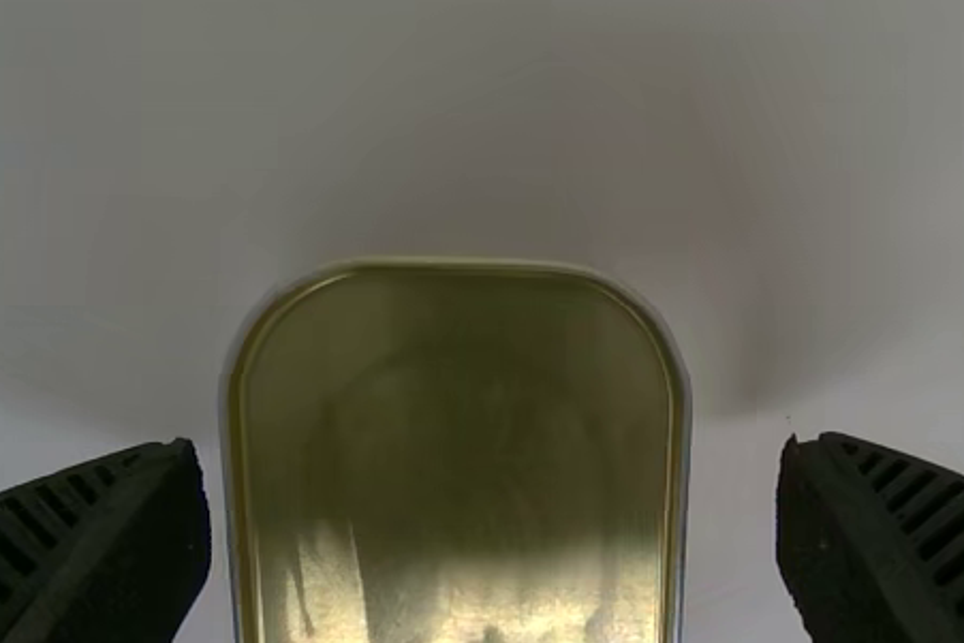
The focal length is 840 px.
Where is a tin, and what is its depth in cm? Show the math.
Pixel: (456, 515)
Edges: (234, 590), (680, 590)
Apparent size = 680 - 234 = 446 px
Actual size ~ 5.6 cm
Depth = focal length * actual size / apparent size = 840 * 5.6 / 446 = 10.5 cm
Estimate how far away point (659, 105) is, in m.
0.142
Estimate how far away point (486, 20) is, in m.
0.138
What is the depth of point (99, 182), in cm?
13.9
